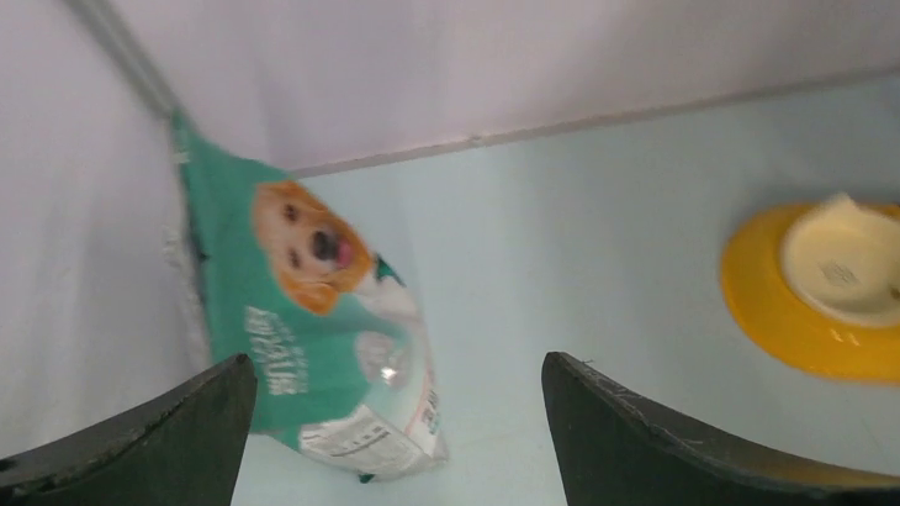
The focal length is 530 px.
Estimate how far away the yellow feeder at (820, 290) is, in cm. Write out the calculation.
True size ~ 17.7 cm
Edges: (820, 204), (820, 374)
Apparent size = 374 - 204 = 170 px
Distance from the camera = focal length * true size / apparent size = 530 * 17.7 / 170 = 55.2 cm
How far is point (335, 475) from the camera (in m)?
0.58
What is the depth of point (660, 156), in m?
0.69
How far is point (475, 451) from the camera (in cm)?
56.6
